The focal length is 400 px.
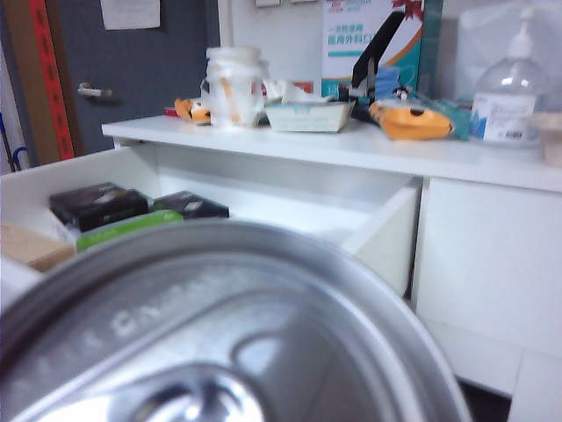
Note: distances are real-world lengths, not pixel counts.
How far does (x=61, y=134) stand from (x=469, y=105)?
1.655 m

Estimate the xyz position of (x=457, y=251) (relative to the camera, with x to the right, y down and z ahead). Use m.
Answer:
(0.201, 0.049, 0.471)

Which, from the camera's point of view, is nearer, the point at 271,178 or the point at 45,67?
the point at 271,178

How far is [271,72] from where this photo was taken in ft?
4.209

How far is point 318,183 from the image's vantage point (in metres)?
0.542

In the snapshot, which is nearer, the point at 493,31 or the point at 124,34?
the point at 493,31

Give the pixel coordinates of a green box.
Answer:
(123, 229)

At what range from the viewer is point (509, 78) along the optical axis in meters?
0.483

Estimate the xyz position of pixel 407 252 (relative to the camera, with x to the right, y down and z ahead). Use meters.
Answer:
(0.148, 0.053, 0.489)

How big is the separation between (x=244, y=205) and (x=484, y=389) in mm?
411

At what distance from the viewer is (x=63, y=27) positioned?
1409mm

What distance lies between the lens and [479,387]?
1.675 ft

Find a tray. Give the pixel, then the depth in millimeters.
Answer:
(307, 114), 613 millimeters

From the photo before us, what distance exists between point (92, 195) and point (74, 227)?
0.092m

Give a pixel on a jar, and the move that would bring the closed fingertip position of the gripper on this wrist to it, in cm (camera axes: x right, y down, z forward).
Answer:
(234,83), offset (-7.5, -23.9, 54.7)

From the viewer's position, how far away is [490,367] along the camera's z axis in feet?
1.624

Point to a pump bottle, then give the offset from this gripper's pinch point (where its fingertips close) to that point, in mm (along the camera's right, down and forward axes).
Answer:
(509, 97), offset (275, -171, 382)

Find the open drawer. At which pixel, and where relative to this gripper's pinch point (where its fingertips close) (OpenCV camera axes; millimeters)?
(290,198), offset (15, -54, 478)

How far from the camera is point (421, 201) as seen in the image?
0.476 m

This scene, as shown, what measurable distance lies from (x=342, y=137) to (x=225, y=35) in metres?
0.908

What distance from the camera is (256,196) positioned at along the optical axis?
1.991 feet

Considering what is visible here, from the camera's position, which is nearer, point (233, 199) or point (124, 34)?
point (233, 199)
